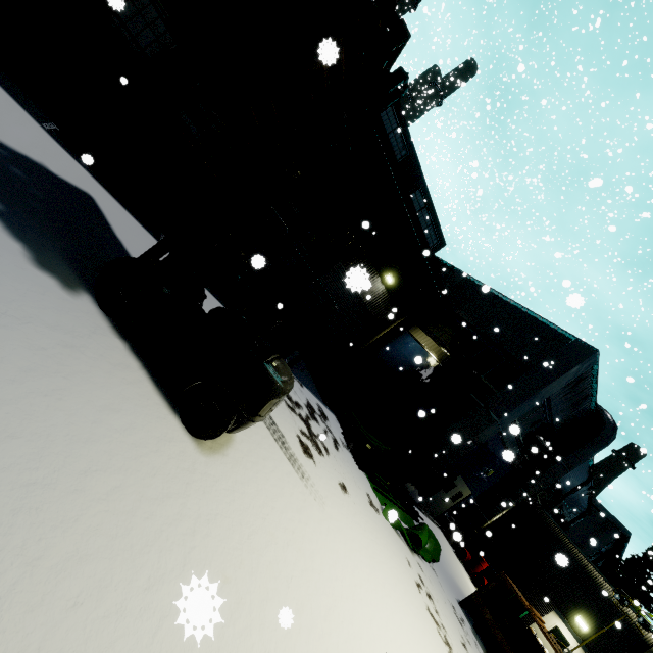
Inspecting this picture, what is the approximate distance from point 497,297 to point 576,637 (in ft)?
51.6

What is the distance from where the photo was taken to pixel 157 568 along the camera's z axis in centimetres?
239

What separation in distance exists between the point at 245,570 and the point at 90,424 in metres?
1.99

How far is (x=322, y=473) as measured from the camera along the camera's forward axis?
687 cm

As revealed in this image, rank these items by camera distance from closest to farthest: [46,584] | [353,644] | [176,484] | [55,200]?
1. [46,584]
2. [176,484]
3. [353,644]
4. [55,200]

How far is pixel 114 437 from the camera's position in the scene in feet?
9.14

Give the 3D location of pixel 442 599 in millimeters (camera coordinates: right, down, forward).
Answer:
(3176, 7484, 8953)

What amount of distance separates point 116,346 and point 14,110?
4592 millimetres

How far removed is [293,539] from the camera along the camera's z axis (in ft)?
13.9

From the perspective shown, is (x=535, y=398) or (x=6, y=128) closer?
(x=6, y=128)

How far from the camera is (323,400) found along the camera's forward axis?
11859mm

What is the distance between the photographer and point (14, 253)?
313 centimetres

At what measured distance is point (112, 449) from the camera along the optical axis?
2699 mm

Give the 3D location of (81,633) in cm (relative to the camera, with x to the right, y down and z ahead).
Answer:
(-134, 167, 178)

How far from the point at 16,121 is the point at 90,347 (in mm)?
4301

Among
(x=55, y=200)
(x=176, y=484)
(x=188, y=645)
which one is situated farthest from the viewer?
(x=55, y=200)

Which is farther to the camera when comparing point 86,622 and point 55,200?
point 55,200

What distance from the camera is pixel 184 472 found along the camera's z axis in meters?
3.26

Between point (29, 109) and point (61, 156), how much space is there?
102cm

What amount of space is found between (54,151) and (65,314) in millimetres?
3961

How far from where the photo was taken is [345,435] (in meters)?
10.9

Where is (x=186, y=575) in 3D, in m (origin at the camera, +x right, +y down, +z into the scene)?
(-1.10, 1.95, 2.56)

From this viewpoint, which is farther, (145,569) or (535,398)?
(535,398)
